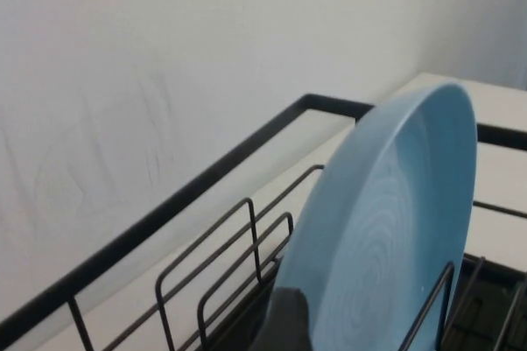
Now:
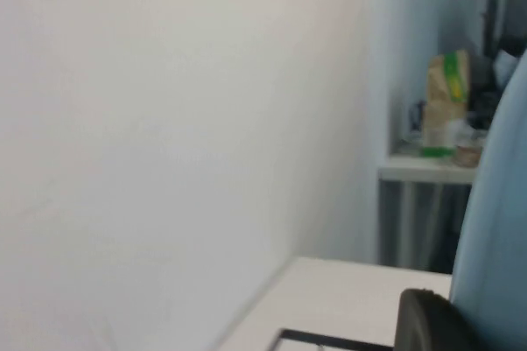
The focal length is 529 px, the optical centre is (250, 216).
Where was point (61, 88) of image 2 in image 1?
out of view
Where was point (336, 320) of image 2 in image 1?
hidden
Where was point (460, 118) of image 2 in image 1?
out of view
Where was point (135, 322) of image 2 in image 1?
[173, 57]
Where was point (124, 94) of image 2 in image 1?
out of view
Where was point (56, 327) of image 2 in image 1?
[49, 15]
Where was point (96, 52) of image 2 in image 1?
out of view
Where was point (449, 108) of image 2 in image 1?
out of view
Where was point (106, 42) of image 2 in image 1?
out of view
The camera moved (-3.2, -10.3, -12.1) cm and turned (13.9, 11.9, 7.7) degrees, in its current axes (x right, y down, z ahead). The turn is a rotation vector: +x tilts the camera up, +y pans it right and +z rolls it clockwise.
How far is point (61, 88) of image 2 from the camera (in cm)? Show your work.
Same point in image 1: out of view, so can't triangulate
Estimated depth ≈ 38.6 cm
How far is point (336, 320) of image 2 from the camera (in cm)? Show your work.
Same point in image 1: hidden, so can't triangulate
Estimated depth ≈ 68.4 cm
